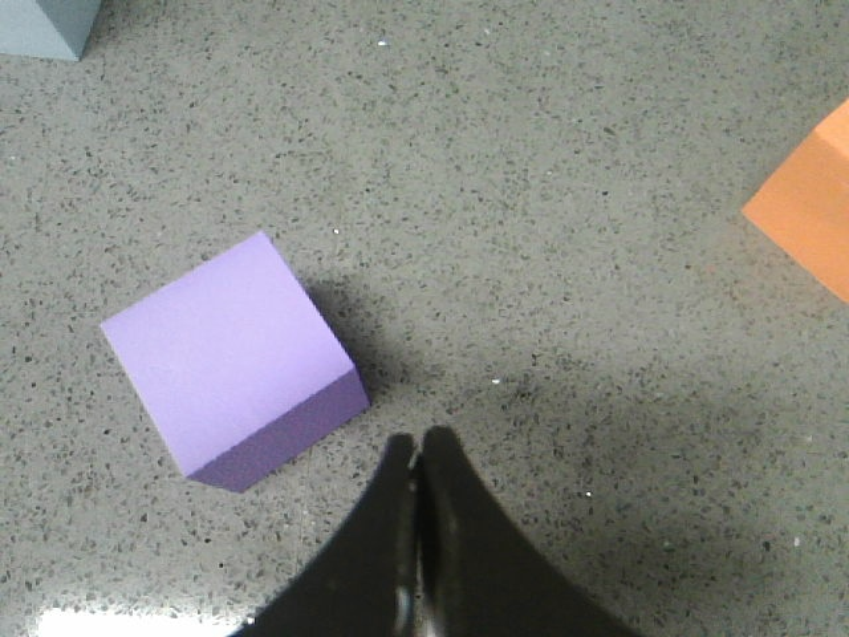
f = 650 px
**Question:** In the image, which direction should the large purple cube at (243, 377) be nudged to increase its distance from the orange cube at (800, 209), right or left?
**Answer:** Left.

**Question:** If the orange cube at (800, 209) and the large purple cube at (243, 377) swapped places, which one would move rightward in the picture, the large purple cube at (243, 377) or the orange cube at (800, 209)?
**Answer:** The large purple cube.

